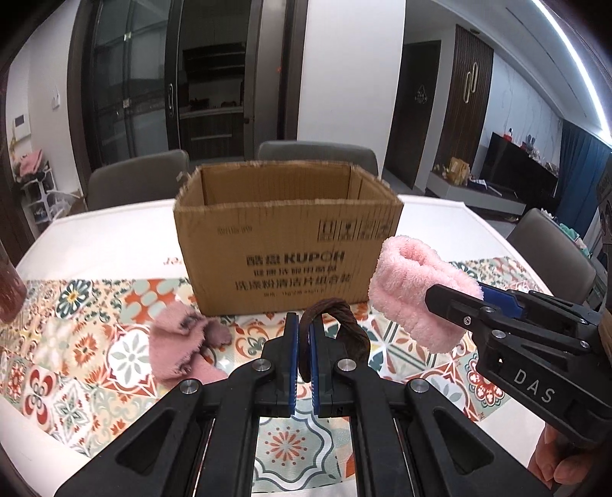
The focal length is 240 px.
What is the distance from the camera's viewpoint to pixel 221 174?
304 millimetres

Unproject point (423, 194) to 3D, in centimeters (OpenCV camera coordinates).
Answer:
(145.0, -79.3, 249.8)

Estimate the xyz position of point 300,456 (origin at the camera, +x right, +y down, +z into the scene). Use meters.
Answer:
(-0.003, 0.185, 0.164)

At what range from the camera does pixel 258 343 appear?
26.2 centimetres

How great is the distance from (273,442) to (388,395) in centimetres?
17.7

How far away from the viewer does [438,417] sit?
53mm

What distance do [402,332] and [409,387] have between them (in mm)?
247

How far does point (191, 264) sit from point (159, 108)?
1.45m

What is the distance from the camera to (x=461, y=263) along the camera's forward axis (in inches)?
16.15

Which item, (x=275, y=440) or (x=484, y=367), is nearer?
(x=484, y=367)

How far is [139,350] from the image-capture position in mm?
227

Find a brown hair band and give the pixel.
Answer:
[337,324]

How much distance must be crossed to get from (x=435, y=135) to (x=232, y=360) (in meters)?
2.88

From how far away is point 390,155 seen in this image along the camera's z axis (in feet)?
10.43

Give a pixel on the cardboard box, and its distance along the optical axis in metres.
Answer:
[286,245], 0.228 metres

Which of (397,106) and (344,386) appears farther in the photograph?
(397,106)

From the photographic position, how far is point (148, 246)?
38.1 cm

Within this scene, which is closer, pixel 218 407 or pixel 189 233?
pixel 218 407

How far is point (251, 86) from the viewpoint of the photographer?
1166 millimetres
